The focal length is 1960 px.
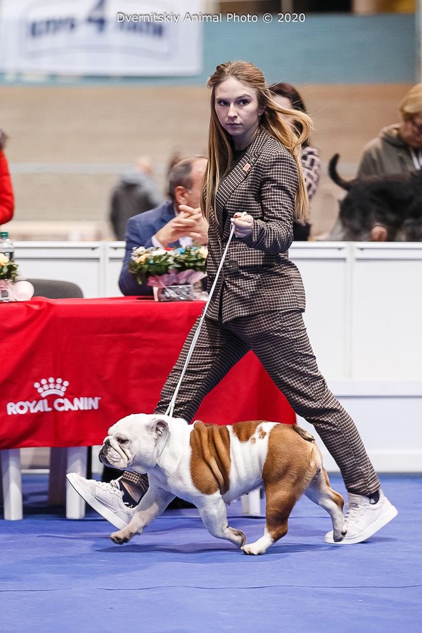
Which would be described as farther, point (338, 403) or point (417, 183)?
point (417, 183)

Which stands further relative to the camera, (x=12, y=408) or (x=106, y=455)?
(x=12, y=408)

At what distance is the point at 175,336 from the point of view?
343 inches

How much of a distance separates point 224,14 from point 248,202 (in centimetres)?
864

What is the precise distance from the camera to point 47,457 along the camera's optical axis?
10750mm

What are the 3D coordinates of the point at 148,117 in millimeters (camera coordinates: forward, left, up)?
(20406, 649, 2070)

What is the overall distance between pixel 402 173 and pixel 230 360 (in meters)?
4.55

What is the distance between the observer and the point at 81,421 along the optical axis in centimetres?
866

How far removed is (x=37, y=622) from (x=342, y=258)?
583 cm

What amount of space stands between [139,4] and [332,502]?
994cm

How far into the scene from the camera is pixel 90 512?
9.13m

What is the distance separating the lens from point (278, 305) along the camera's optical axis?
736 centimetres

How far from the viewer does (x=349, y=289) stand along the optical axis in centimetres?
1137

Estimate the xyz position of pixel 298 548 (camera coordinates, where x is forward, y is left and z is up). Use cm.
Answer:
(766, -34, -91)

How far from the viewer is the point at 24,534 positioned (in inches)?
323

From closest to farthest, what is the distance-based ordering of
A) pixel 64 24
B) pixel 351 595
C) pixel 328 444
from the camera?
pixel 351 595
pixel 328 444
pixel 64 24

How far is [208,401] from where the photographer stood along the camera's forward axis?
8.82 meters

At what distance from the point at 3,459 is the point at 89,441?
414 millimetres

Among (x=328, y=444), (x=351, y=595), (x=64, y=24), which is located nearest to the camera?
(x=351, y=595)

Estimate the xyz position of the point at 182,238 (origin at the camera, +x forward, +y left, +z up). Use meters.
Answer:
(9.63, 0.14, 0.38)

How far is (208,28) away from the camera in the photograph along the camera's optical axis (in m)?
16.0

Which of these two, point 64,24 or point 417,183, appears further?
point 64,24

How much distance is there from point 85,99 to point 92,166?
68 cm
